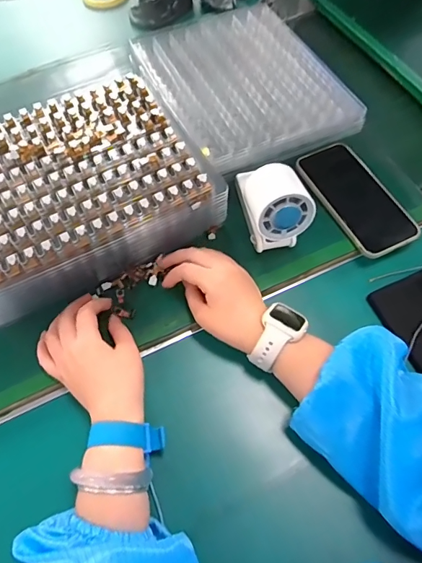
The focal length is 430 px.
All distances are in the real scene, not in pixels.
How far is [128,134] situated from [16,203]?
0.149 m

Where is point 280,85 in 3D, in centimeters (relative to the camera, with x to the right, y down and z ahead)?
(9.6, -27.4, 59.6)

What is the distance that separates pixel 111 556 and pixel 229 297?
23.0cm

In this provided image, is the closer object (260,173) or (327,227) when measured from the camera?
(260,173)

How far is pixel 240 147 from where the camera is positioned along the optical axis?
54.8cm

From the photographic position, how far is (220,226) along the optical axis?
20.02 inches

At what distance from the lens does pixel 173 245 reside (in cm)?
49.0

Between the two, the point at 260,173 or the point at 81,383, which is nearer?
the point at 81,383

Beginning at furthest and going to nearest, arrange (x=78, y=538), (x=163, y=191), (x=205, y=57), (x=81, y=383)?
(x=205, y=57), (x=163, y=191), (x=81, y=383), (x=78, y=538)

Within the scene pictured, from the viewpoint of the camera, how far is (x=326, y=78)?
1.995 ft

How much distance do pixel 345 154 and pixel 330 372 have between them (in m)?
0.313

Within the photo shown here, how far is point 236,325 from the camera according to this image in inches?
16.55

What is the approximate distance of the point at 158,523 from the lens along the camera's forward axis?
1.235ft

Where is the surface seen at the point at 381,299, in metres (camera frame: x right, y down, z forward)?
(0.186, 0.020, 0.474)

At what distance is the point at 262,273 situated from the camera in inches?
19.95

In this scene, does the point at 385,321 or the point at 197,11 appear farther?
the point at 197,11

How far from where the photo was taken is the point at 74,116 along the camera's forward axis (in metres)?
0.502

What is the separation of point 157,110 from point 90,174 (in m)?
0.119

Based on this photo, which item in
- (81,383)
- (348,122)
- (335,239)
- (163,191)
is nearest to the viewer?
(81,383)

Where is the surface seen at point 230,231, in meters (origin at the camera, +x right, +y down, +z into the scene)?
(0.024, -0.062, 0.524)

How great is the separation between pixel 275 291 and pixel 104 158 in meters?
0.249

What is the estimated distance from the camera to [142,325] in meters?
0.463

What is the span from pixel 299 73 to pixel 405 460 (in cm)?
51.4
